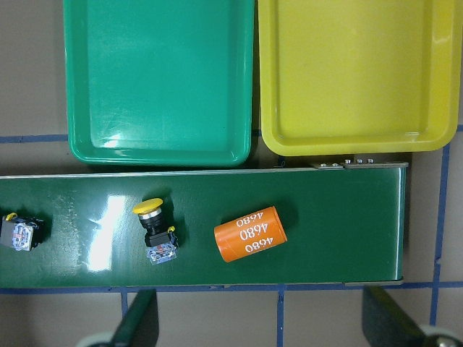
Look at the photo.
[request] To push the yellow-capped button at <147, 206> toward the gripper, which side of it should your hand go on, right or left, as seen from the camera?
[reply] left
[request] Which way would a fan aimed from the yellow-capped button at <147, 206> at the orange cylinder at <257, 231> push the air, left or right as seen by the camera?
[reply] right
